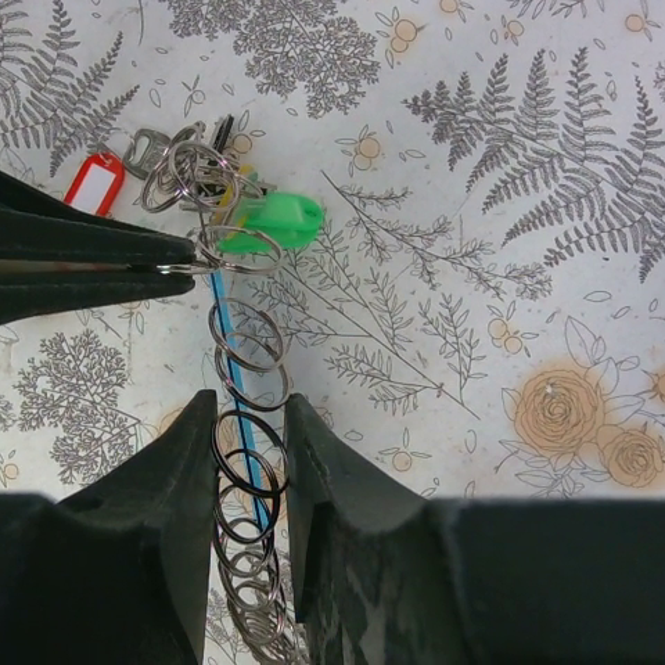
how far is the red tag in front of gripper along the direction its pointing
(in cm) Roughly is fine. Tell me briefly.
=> That'd be 14 cm.
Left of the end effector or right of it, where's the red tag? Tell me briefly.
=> I'm going with left.
